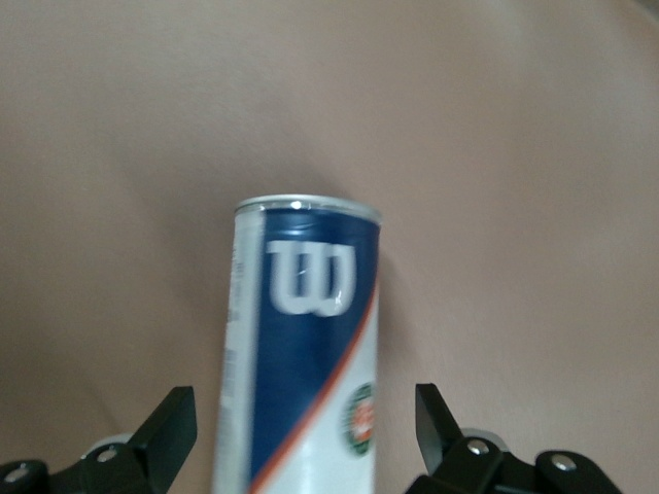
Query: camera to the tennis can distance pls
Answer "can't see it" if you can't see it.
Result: 15.2 centimetres.
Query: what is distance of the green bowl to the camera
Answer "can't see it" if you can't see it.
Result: can't see it
